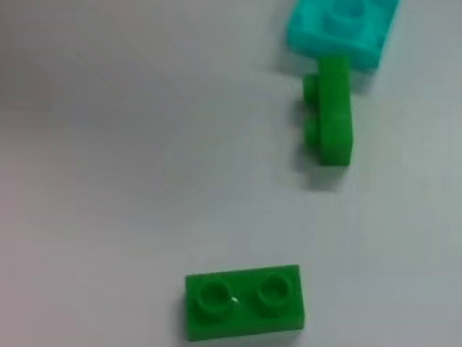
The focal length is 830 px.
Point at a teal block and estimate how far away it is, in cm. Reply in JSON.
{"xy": [344, 12], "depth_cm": 27.2}
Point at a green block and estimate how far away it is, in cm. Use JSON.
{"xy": [260, 301], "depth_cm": 21.9}
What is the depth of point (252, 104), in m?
0.261
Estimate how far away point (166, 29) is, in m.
0.271
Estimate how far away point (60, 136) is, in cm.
25.0
